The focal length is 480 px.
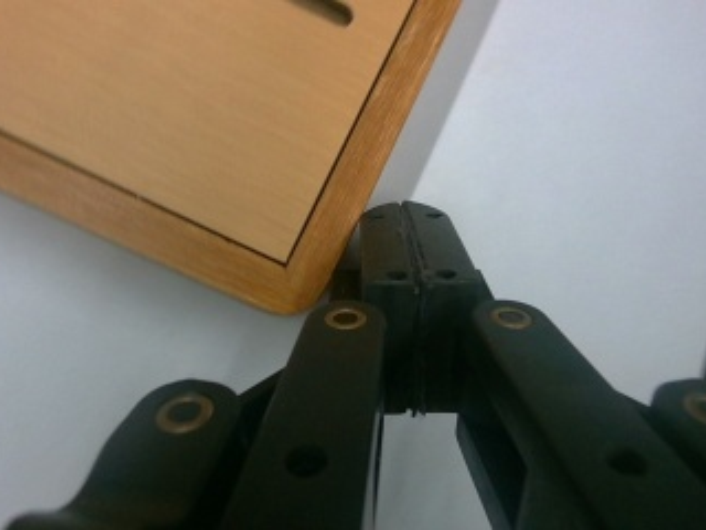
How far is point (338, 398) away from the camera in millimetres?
61

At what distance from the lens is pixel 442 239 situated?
0.307 ft

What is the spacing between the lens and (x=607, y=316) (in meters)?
0.120

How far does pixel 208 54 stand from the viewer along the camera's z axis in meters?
0.099

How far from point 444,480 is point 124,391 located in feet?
0.238

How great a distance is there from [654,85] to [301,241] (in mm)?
113

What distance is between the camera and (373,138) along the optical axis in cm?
10.0

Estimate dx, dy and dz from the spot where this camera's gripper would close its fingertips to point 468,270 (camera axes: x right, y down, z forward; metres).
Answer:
(0.012, 0.006, -0.023)

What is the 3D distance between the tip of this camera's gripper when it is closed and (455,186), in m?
0.026

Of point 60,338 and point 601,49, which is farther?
point 601,49

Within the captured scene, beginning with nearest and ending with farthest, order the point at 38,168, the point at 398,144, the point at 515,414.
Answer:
the point at 515,414 < the point at 38,168 < the point at 398,144

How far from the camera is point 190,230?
93 mm

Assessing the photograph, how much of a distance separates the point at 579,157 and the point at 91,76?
116mm

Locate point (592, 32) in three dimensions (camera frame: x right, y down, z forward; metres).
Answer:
(0.068, -0.066, 0.132)

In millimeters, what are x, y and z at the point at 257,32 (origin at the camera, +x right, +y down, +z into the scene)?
(-20, -49, 101)

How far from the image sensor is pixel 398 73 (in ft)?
0.336

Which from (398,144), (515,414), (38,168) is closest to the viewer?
(515,414)

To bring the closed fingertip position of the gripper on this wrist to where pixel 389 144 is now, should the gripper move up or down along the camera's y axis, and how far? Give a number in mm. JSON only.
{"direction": "up", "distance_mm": 21}

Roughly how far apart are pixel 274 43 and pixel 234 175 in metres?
0.030

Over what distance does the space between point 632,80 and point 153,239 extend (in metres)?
0.132

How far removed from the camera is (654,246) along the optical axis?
0.125 m

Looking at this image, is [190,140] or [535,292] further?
[535,292]

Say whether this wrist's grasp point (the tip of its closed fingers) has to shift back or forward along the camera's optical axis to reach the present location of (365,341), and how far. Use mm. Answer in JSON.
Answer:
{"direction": "back", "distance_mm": 36}

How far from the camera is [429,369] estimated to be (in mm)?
85

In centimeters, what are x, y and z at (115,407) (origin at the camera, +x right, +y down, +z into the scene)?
(-4.9, 3.0, 10.1)

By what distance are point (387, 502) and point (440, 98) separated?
9.8cm

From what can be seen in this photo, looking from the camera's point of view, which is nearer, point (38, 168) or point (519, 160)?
point (38, 168)
